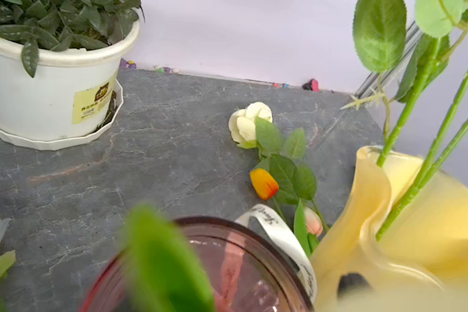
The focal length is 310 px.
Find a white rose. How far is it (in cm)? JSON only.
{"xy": [242, 125], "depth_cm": 47.4}
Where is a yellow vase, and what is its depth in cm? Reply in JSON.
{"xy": [445, 246], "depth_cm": 24.2}
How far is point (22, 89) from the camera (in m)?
0.288
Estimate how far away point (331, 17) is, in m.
0.634
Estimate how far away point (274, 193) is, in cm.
43.1
